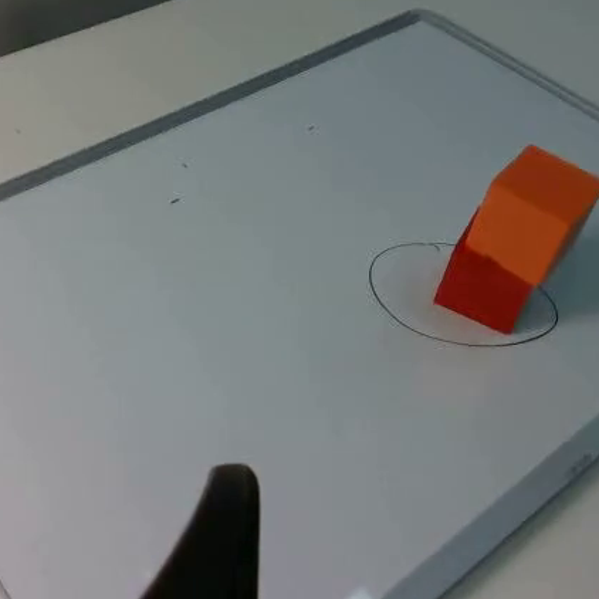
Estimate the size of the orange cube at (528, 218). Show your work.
Real span ~ 6.9 cm
Edges: (502, 265), (562, 159)
Apparent span = sqrt((562 - 502)**2 + (265 - 159)**2) = 122 px
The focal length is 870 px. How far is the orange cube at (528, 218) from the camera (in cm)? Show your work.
Distance from the camera = focal length * real span / apparent span = 870 * 6.9 / 122 = 49.2 cm
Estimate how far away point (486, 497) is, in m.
0.465
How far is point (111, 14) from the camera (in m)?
0.871
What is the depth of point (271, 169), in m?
0.645
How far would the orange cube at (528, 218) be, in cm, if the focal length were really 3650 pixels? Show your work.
Distance from the camera = focal length * real span / apparent span = 3650 * 6.9 / 122 = 206.4 cm
